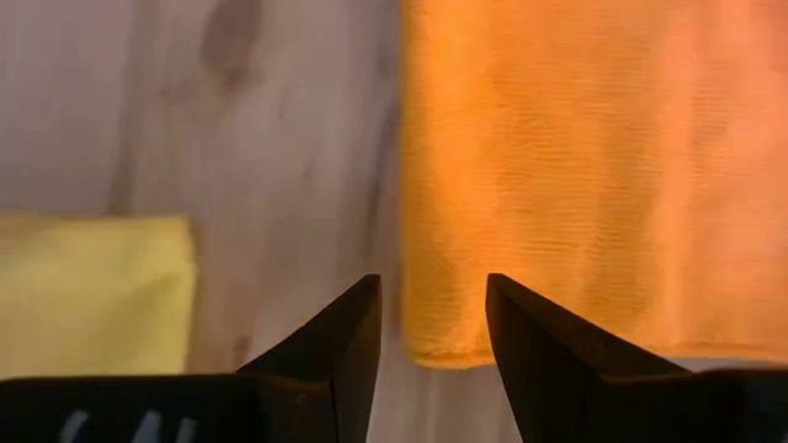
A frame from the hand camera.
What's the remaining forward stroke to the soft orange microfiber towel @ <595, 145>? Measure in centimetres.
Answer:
3.4cm.
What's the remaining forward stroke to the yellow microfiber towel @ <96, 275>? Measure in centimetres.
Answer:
1.6cm.
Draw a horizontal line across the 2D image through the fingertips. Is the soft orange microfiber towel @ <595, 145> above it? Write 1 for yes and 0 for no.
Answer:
1.
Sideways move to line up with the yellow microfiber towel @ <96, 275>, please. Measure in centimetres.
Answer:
Left: 10.8cm.
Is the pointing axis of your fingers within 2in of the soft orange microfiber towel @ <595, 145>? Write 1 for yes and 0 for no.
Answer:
0
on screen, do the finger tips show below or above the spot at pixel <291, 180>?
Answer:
Below.
